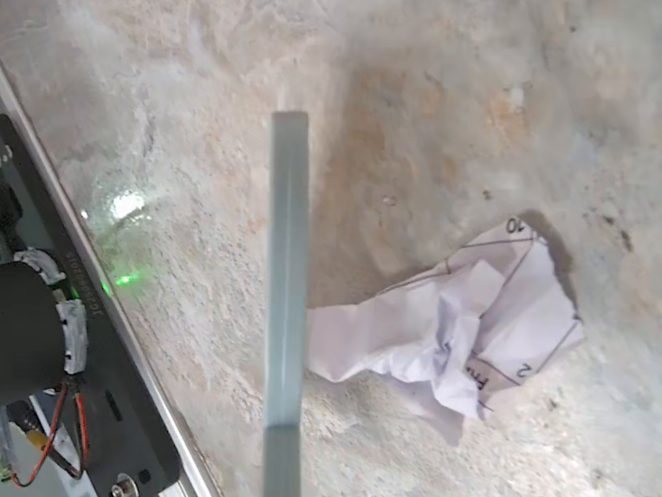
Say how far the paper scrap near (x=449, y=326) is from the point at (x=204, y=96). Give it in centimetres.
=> 11.9 cm.
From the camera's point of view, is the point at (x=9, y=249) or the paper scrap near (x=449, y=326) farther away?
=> The point at (x=9, y=249).
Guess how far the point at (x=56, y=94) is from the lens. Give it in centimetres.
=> 27.1 cm.
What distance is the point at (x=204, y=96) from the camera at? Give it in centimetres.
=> 21.8 cm.
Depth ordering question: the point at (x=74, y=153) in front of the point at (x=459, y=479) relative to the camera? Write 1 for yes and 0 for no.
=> 0
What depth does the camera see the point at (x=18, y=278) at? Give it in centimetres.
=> 25.7 cm.
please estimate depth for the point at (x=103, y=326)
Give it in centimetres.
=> 26.6 cm.
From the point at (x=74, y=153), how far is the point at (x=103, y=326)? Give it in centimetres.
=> 7.8 cm.
